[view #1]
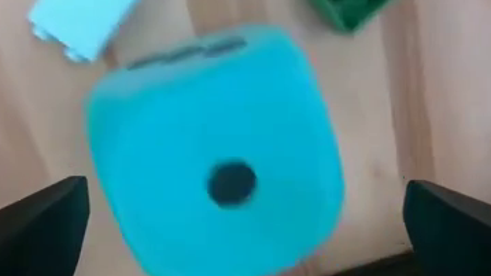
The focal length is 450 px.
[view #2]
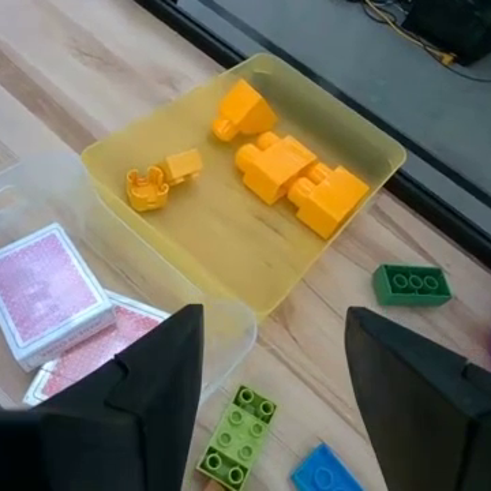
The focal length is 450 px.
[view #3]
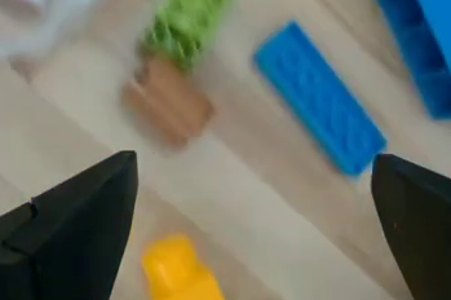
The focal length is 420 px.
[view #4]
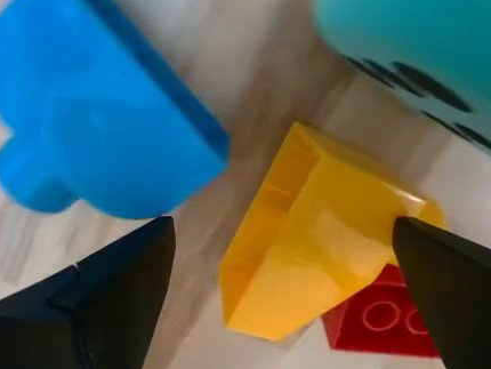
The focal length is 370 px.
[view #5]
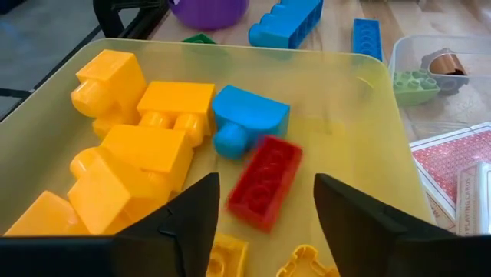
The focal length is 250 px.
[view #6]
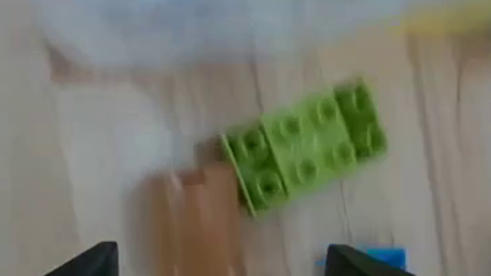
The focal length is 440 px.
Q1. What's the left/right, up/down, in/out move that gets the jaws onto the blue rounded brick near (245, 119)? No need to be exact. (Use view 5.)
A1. left by 0 inches / up by 0 inches / forward by 4 inches

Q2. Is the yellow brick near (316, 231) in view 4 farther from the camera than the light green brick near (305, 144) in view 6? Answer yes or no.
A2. no

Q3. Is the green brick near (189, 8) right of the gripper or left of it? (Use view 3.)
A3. left

